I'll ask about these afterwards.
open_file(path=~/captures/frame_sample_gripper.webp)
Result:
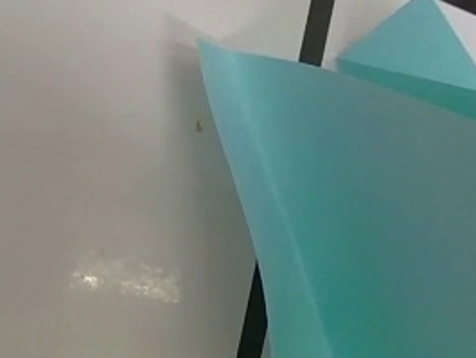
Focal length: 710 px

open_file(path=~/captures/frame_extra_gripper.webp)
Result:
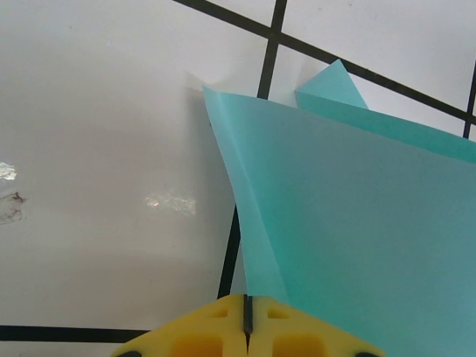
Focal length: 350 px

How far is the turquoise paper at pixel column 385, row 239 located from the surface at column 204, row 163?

Close to 2.9 inches.

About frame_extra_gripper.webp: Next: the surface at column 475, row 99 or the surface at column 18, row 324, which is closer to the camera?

Going with the surface at column 18, row 324.

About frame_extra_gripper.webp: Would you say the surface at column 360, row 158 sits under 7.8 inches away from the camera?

Yep

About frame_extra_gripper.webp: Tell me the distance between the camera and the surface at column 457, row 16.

I'd estimate 5.8 inches.

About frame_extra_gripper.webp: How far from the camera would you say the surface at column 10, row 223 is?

It's roughly 3.4 inches from the lens.

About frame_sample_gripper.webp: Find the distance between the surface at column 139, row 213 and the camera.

Approximately 4.1 inches.

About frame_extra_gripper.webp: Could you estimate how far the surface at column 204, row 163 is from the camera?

4.2 inches, roughly.

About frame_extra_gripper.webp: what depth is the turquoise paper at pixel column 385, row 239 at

Somewhere near 5.1 inches.

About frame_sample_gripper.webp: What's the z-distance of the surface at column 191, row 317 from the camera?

Roughly 4.1 inches from the viewpoint.

